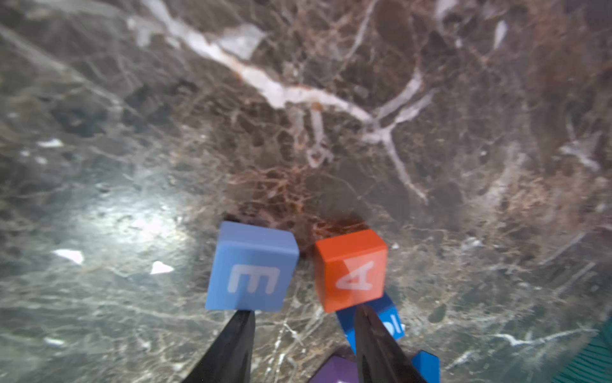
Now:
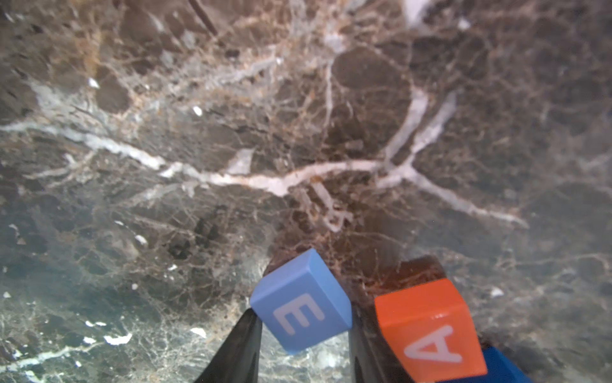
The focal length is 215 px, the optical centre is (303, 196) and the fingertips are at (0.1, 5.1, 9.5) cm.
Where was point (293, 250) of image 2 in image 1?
[263, 173]
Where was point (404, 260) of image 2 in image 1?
[353, 209]
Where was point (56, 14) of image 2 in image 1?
out of view
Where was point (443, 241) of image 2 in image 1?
[383, 201]
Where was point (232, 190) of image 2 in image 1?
[215, 70]
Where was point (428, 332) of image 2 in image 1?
[357, 267]
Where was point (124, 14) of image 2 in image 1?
out of view
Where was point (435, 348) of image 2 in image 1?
[358, 279]
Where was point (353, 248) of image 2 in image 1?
[321, 188]
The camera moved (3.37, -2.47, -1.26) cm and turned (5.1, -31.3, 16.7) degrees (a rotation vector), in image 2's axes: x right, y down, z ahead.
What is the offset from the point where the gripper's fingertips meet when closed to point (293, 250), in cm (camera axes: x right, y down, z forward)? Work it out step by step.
Match in image 1: (263, 173)
Lens distortion: small
With the camera's turn undone = (263, 173) rotated by (-5.1, 31.3, -16.7) degrees = (380, 187)
Parallax in x = 380 - 293 = 87 px
Pixels from centre = 380 - 303 = 77 px
Depth = (focal length * move right - pixels from centre * move ahead) / parallax = (215 * 3.37 - 77 * (-1.26)) / 87 = (724.55 - (-97.02)) / 87 = 821.57 / 87 = 9.4 cm
Right of the camera ~ -0.4 cm
Down from the camera ~ 2.2 cm
From the fingertips = (right, down, depth) - fingertips = (-0.4, 2.2, 9.4) - (0.1, 5.1, 9.5) = (-0.5, -2.9, -0.1) cm
Is that point where the fingertips would close? no
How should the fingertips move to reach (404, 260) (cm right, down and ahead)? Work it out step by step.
Match in image 1: (353, 209)
Lens distortion: small
With the camera's turn undone = (353, 209) rotated by (-5.1, 31.3, -16.7) degrees = (519, 195)
Parallax in x = 519 - 404 = 115 px
Pixels from centre = 519 - 303 = 216 px
Depth = (focal length * move right - pixels from centre * move ahead) / parallax = (215 * 3.37 - 216 * (-1.26)) / 115 = (724.55 - (-272.16)) / 115 = 996.71 / 115 = 8.7 cm
Right of the camera ~ 4.1 cm
Down from the camera ~ 2.4 cm
From the fingertips = (right, down, depth) - fingertips = (4.1, 2.4, 8.7) - (0.1, 5.1, 9.5) = (4.0, -2.7, -0.8) cm
Is that point where the fingertips would close? no
